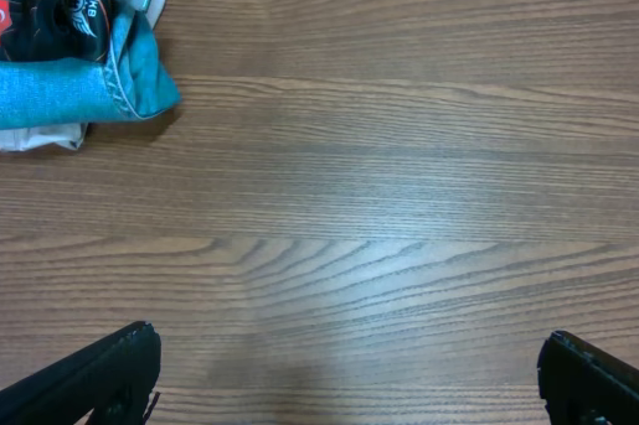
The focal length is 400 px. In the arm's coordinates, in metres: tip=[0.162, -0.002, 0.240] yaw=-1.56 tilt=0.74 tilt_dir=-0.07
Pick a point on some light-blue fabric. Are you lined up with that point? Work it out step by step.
Light-blue fabric: pixel (13, 96)
Going straight down, the gripper lands at: (326, 326)
Error right in the image ≈ -0.238 m
Error up in the image ≈ 0.161 m
Image right, in the arm's axes = (cos(yaw), sin(yaw)) = (cos(-1.56), sin(-1.56)) = (0.011, -1.000)
Image up, in the arm's axes = (-sin(yaw), cos(yaw)) = (1.000, 0.011)
Move = error right * image right + error up * image up = -0.238 * (0.011, -1.000) + 0.161 * (1.000, 0.011) = (0.158, 0.240) m
New position = tip + move = (0.162, -0.002) + (0.158, 0.240) = (0.320, 0.238) m
Length of the move = sqrt(0.158^2 + 0.240^2) = 0.287 m
Lined up (within 0.02 m)? 0.287 >= 0.02, so no
